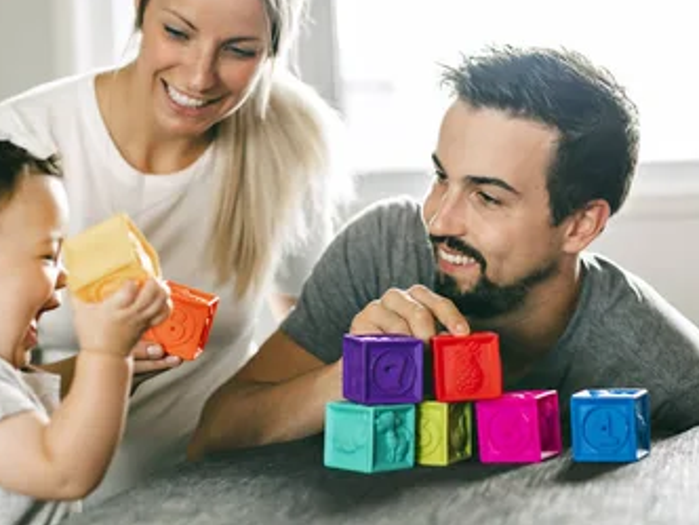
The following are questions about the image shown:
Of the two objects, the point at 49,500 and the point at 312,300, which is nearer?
the point at 49,500

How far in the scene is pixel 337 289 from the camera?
1912 mm

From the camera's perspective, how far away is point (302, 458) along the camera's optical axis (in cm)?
143

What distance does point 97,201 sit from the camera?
2.14m

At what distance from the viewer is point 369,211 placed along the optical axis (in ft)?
6.58

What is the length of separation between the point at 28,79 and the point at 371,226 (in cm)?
187

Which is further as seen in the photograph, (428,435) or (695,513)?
(428,435)

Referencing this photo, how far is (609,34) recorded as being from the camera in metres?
3.76

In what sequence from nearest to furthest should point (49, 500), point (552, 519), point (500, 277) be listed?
point (552, 519)
point (49, 500)
point (500, 277)

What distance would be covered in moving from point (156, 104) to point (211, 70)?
0.37 feet

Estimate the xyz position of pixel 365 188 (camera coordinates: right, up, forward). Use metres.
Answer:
(0.04, 0.20, 3.75)

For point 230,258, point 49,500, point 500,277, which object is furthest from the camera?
point 230,258

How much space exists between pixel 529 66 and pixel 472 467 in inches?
25.9

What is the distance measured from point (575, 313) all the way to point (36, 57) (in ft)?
7.11

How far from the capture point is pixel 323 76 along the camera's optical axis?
149 inches

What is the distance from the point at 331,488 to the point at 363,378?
20cm

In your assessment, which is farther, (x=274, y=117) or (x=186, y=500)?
(x=274, y=117)

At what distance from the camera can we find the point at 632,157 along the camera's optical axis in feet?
6.40

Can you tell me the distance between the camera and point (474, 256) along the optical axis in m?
1.80

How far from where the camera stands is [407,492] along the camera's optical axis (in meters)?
1.25

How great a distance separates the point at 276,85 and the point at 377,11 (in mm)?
1605

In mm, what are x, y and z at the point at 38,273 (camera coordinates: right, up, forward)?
(-313, -10, 1414)

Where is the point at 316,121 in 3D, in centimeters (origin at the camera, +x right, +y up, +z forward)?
(-5, 23, 227)
